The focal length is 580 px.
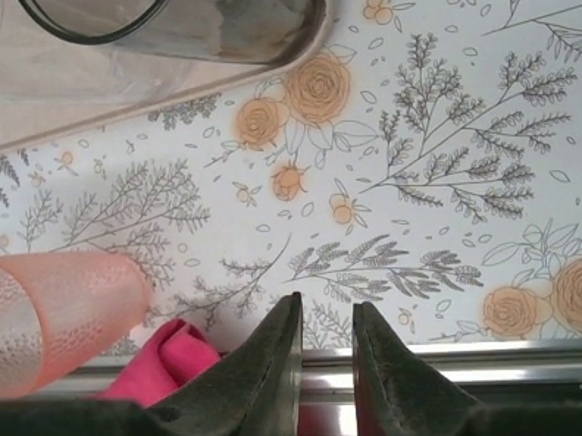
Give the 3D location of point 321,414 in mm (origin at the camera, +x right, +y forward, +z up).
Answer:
(18, 340, -118)

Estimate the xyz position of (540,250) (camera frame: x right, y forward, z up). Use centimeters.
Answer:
(12.5, 28.1, -1.6)

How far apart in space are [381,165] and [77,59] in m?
0.157

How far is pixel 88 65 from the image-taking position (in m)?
0.279

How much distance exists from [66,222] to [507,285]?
0.294 meters

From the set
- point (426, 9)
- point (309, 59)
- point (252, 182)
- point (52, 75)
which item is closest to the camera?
point (52, 75)

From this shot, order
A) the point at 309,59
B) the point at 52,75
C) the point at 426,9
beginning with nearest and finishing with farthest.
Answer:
the point at 52,75
the point at 426,9
the point at 309,59

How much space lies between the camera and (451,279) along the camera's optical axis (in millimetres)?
301

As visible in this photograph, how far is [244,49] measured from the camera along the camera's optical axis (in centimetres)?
26.6

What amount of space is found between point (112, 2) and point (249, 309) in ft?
0.608

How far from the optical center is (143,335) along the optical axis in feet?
1.284

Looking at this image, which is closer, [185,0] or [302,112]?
[185,0]

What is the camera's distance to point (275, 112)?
336 millimetres

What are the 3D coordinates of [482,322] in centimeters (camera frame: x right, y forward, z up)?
(10.1, 29.6, -5.5)

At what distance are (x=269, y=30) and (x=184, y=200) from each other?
0.445 feet

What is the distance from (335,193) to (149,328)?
0.161 metres

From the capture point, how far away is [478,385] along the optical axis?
29.9cm

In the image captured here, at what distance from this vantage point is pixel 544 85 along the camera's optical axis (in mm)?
274

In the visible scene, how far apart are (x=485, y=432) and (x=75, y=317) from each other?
1.020 ft

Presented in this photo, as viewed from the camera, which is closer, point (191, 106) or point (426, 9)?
point (426, 9)

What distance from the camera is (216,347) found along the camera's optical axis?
1.207 feet

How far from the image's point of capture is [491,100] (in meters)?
0.285

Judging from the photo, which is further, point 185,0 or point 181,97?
point 181,97
